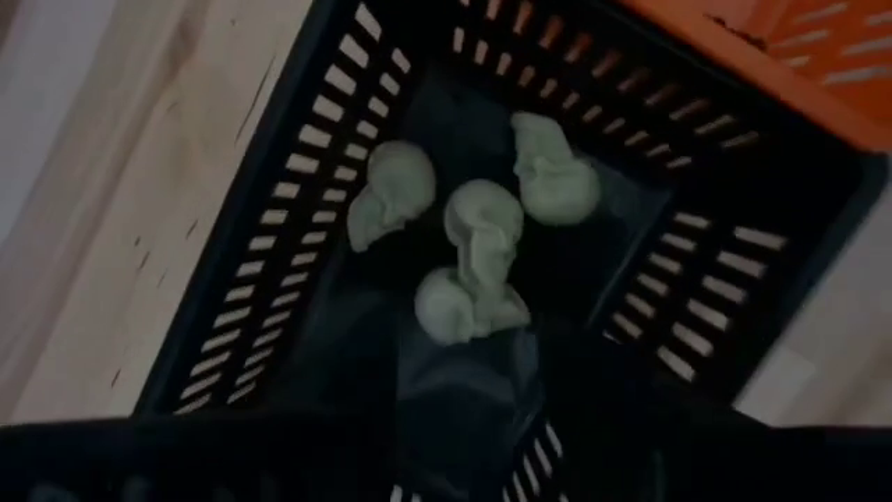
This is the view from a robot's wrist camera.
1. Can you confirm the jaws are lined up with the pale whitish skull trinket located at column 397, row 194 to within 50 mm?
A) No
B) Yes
B) Yes
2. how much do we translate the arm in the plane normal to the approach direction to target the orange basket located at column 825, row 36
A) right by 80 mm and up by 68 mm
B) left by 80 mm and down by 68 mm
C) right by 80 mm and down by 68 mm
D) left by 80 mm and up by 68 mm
A) right by 80 mm and up by 68 mm
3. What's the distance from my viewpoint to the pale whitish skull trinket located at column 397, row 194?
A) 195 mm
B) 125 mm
B) 125 mm
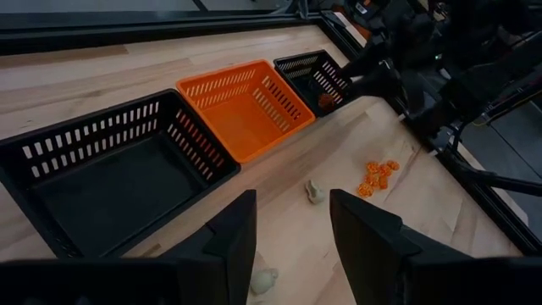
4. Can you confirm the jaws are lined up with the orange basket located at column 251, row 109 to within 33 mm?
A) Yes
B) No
B) No
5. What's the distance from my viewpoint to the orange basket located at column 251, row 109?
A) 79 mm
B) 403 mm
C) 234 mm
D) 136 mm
B) 403 mm
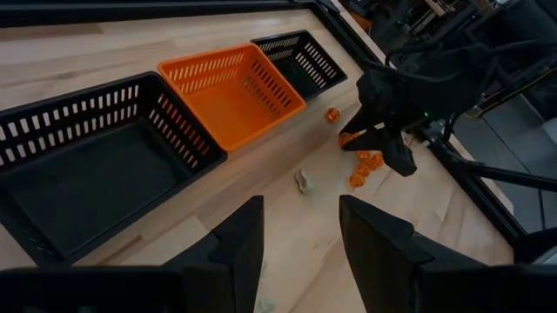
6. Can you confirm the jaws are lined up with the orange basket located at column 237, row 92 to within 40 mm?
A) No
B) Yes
A) No
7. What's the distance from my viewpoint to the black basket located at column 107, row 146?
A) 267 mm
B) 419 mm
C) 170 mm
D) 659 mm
A) 267 mm
